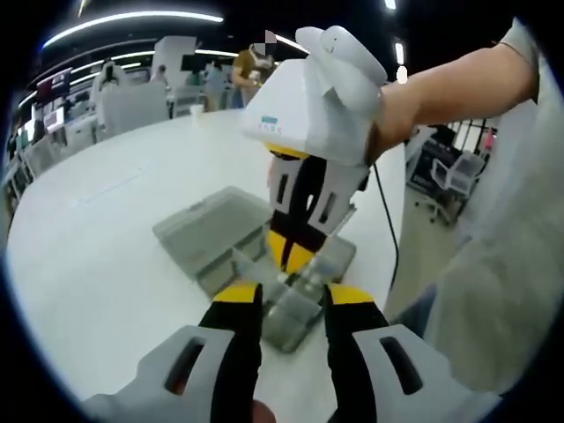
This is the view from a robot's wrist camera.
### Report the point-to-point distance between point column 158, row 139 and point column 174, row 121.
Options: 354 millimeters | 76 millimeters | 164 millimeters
354 millimeters

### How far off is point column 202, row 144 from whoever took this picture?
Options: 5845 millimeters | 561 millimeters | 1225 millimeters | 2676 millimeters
561 millimeters

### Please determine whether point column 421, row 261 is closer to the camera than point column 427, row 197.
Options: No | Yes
Yes

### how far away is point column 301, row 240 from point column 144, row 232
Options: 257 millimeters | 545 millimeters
257 millimeters

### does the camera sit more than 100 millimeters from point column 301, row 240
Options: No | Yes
Yes

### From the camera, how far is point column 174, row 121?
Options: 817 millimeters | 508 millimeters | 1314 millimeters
817 millimeters

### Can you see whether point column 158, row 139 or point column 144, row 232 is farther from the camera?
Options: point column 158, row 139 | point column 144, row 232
point column 158, row 139

